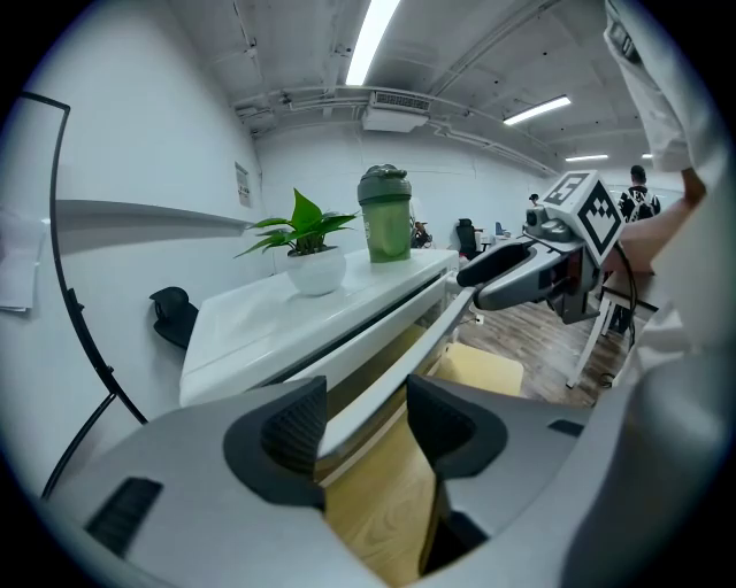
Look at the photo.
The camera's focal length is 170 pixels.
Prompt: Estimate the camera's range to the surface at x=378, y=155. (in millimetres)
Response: 2711 millimetres.

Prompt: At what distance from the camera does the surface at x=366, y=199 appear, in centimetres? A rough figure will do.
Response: 24 centimetres.

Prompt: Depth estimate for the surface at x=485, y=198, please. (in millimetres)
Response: 3410 millimetres.

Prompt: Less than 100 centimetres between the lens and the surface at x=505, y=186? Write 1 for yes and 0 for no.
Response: 0

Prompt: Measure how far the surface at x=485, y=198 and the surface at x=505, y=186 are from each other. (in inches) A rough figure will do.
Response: 37 inches.

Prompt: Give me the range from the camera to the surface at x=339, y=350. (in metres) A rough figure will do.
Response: 0.13 metres.

